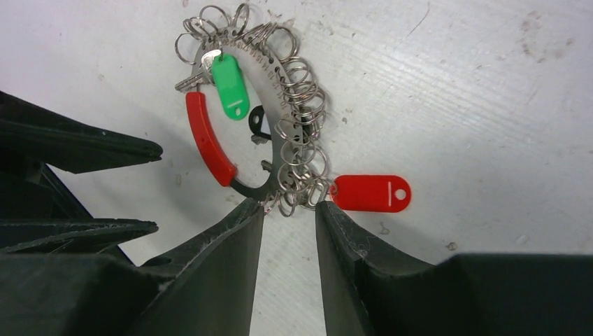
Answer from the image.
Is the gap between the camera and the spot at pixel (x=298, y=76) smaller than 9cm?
No
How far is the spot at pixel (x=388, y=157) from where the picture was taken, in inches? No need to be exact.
7in
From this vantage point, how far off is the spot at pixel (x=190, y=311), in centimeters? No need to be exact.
6cm
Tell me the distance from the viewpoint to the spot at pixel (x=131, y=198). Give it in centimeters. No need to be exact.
29cm
